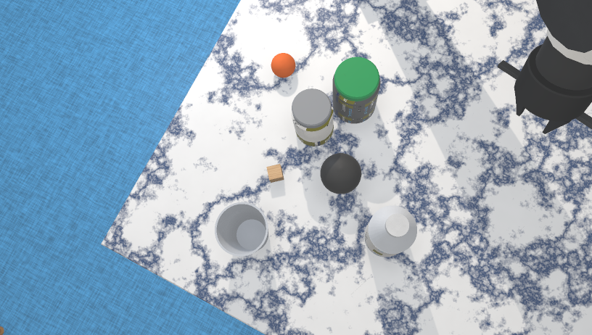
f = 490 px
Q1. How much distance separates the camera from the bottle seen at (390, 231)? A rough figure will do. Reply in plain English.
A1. The camera is separated from the bottle seen at (390, 231) by 64 centimetres.

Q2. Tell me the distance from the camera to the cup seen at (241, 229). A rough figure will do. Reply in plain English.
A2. The cup seen at (241, 229) lies at roughly 82 centimetres from the camera.

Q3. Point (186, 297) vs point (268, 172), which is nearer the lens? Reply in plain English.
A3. From the camera's viewpoint, the closer of point (186, 297) and point (268, 172) is point (268, 172).

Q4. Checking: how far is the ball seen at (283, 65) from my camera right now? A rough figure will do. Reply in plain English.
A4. The ball seen at (283, 65) has a depth from the camera of 84 centimetres.

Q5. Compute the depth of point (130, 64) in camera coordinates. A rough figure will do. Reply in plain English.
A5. Point (130, 64) has a depth from the camera of 163 centimetres.

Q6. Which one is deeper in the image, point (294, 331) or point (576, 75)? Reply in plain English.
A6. Of point (576, 75) and point (294, 331), the more distant from the viewpoint is point (294, 331).

